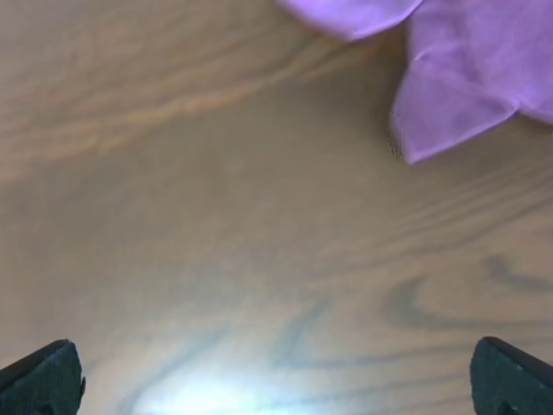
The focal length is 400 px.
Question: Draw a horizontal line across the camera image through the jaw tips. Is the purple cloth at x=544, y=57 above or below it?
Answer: The purple cloth at x=544, y=57 appears above the jaw tips in the camera image.

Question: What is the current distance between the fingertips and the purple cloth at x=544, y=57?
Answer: About 12.1 in straight-line.

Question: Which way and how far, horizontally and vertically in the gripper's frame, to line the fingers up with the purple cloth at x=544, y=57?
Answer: Shift 7.5 in right and 2.4 in up.

